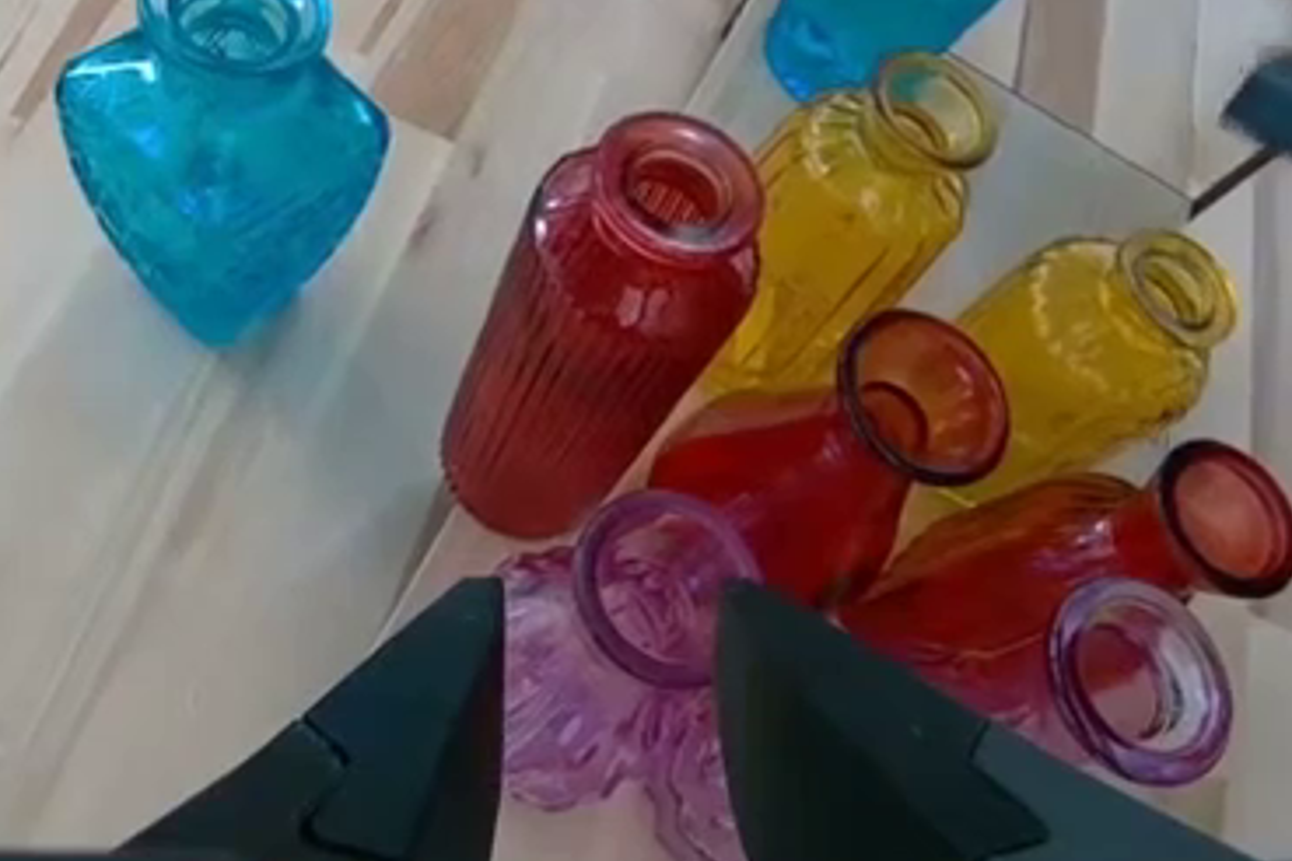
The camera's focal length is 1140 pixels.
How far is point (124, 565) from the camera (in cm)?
33.5
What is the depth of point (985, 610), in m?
0.263
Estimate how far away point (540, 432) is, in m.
0.285
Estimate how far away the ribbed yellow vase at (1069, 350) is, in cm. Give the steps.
True size ≈ 5.7 cm
Edges: (1024, 263), (1120, 446)
Size in pixels = √((1120 - 1024)² + (446 - 263)²) = 207 px
Distance from the camera = focal length · true size / size in pixels = 1140 · 5.7 / 207 = 31.4 cm
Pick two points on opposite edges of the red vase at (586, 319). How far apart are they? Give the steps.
True size ≈ 4.9 cm
Edges: (503, 278), (694, 374)
Size in pixels = √((694 - 503)² + (374 - 278)²) = 214 px
